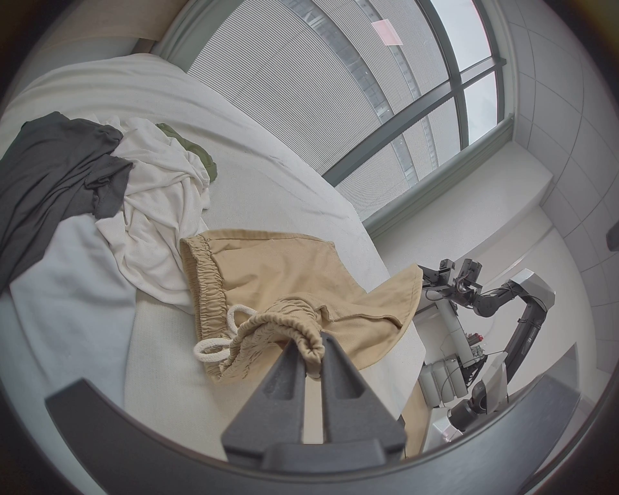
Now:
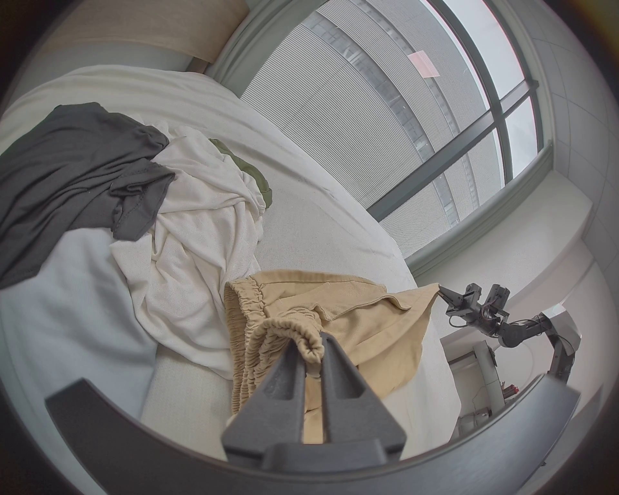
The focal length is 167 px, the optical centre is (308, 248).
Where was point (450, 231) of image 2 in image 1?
[405, 194]
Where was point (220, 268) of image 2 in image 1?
[175, 229]
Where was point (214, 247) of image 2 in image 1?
[169, 214]
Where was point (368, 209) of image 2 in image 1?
[326, 172]
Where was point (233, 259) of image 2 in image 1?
[184, 222]
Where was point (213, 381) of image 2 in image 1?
[180, 316]
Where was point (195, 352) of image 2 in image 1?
[164, 294]
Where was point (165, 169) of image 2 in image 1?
[124, 160]
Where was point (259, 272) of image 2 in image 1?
[206, 231]
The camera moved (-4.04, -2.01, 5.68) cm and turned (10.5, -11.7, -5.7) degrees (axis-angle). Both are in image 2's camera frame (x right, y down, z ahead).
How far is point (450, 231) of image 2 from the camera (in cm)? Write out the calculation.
In image 1: (405, 194)
Lens distortion: too large to triangulate
Depth ≈ 139.5 cm
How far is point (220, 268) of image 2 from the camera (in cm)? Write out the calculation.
In image 1: (175, 229)
Lens distortion: too large to triangulate
Depth ≈ 13.3 cm
